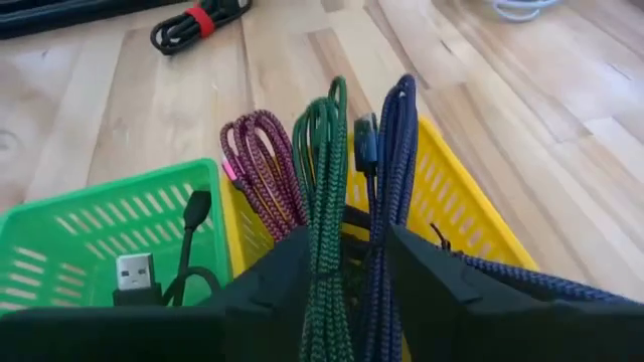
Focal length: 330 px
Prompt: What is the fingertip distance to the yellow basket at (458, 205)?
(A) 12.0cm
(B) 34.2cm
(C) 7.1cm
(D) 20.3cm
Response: C

